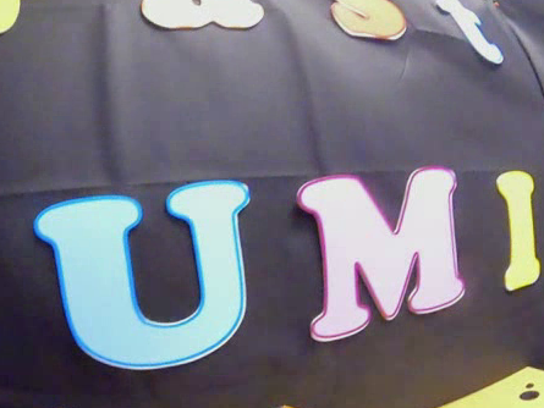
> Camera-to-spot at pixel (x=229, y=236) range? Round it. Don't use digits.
twenty-four inches
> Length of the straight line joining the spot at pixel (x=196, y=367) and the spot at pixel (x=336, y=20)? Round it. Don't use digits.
thirty-three inches
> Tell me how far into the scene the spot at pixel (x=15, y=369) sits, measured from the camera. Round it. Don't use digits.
nineteen inches
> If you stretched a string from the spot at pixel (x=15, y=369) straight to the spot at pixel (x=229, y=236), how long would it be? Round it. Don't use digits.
seventeen inches
